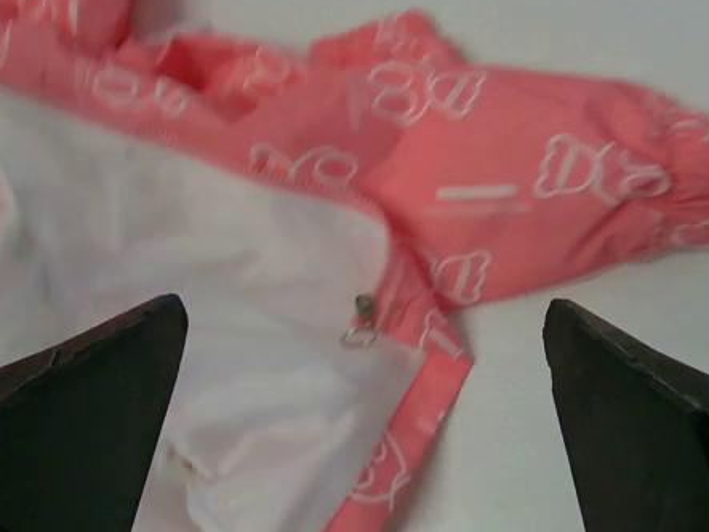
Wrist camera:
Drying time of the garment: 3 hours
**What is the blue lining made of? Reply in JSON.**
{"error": "The lining is white, not blue, and its material can't be told for sure from the photo."}

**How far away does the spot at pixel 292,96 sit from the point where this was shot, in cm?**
The distance between the lens and the spot at pixel 292,96 is 34.0 centimeters.

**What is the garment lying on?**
A plain, pale flat surface

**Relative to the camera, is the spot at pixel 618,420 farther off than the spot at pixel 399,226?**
no

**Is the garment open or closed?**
Open, lining showing

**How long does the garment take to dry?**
3 hours

